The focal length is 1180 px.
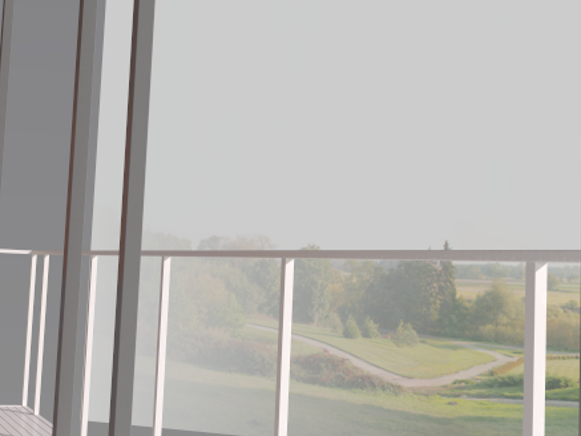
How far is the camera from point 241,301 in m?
24.6

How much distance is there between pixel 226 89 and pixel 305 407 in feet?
22.3

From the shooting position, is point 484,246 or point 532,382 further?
point 484,246

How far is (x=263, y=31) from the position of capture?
24.8 metres

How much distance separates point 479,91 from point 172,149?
6650 millimetres

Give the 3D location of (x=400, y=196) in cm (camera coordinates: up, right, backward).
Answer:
(45, 221, -2377)

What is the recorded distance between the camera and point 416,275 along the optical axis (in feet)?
77.3

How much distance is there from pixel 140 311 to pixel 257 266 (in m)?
2.80

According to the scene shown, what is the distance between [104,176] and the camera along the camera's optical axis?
25740 millimetres

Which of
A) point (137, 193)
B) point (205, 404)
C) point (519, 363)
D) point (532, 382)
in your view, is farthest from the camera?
point (205, 404)

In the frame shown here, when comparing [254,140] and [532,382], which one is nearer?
[532,382]

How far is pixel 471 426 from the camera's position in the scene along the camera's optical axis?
23.1 meters

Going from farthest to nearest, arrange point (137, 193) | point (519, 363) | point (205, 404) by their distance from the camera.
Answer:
point (205, 404), point (519, 363), point (137, 193)

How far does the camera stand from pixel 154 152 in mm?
25416

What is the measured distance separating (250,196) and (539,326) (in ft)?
73.4

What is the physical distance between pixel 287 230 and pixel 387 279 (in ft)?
7.58

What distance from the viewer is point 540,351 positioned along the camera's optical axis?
2400mm

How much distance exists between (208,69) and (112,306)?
5.50 meters

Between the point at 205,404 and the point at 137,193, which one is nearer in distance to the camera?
the point at 137,193

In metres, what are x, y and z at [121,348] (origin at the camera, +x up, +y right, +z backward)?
(-0.28, -0.36, -2.53)

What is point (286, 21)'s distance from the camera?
81.0 ft

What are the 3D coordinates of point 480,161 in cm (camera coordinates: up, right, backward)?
(112, 374, -2333)

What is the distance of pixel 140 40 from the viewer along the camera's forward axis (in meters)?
2.56
